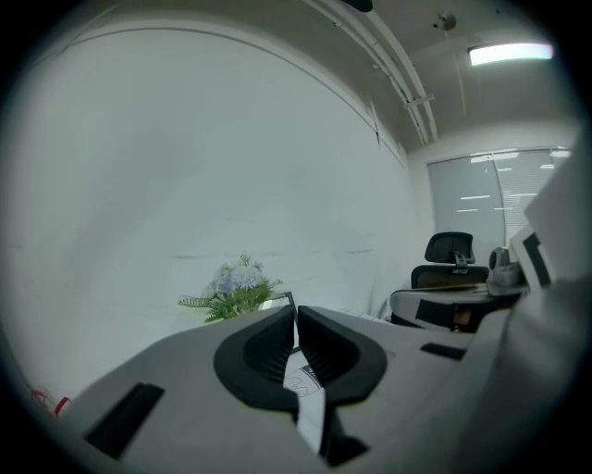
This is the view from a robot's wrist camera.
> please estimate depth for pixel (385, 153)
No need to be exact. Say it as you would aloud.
Forty-six inches.
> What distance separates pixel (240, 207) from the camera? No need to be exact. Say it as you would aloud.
Seventeen inches.
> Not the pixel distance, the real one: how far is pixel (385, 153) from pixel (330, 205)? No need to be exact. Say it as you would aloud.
Forty-five inches.
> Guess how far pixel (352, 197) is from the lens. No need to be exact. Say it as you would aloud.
Thirty inches.
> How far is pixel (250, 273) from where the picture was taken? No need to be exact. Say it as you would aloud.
Twelve inches.
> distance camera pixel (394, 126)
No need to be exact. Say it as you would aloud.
Sixty-six inches.
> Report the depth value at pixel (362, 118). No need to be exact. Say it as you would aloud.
Thirty-seven inches.
